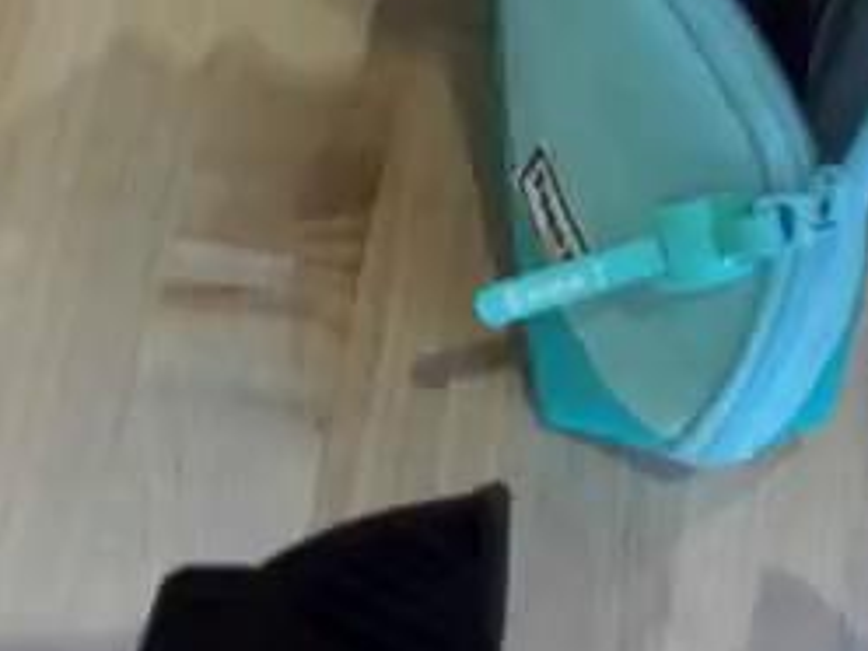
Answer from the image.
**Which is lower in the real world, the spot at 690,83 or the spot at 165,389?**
spot at 165,389

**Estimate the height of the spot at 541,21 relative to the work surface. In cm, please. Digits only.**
5.8

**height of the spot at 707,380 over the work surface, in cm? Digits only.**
4.9

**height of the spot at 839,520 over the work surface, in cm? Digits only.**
0.0

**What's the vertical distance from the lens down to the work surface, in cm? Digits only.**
30.1

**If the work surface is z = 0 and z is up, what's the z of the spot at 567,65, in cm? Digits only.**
6.1

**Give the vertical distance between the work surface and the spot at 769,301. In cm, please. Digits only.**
7.2

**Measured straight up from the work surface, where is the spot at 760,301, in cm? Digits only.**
7.1

